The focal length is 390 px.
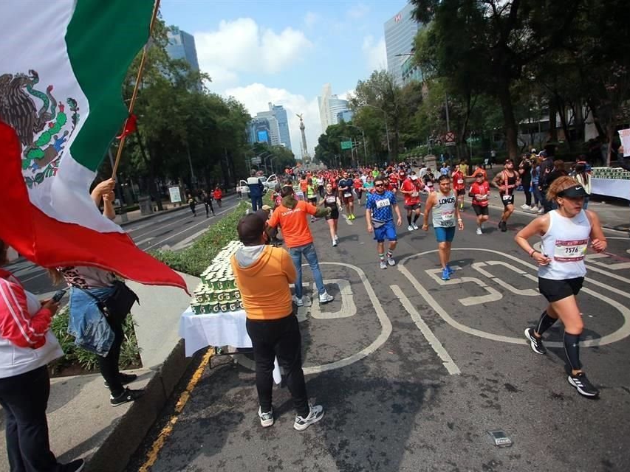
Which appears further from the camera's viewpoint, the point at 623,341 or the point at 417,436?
the point at 623,341

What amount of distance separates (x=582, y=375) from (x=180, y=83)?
140ft

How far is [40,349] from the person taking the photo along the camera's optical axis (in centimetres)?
248

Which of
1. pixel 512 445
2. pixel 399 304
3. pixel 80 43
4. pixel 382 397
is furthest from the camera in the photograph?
pixel 399 304

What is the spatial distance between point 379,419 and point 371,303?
108 inches

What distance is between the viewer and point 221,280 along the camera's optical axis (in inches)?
164

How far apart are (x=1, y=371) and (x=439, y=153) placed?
56.6 m

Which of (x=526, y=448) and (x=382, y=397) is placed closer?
(x=526, y=448)

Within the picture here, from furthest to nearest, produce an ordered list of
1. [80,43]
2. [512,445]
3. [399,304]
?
[399,304]
[512,445]
[80,43]

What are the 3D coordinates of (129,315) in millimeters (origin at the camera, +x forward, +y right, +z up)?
(4760, -2241, -961)

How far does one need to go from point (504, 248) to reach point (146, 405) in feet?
24.8

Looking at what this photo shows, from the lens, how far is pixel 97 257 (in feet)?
7.01

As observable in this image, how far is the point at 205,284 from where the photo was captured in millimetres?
4277

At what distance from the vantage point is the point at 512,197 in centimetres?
1130

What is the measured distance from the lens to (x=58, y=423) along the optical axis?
3406 millimetres

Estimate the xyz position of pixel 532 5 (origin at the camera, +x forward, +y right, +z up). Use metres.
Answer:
(18.72, 10.35, 11.00)

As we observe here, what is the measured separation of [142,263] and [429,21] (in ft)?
78.9

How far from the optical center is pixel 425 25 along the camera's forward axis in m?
23.0

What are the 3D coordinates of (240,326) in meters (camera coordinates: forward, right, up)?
(4.13, -0.78, -0.95)

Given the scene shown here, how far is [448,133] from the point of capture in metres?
27.0

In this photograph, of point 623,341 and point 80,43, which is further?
point 623,341

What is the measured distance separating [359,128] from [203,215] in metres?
42.8

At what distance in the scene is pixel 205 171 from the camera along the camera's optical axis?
62177 mm
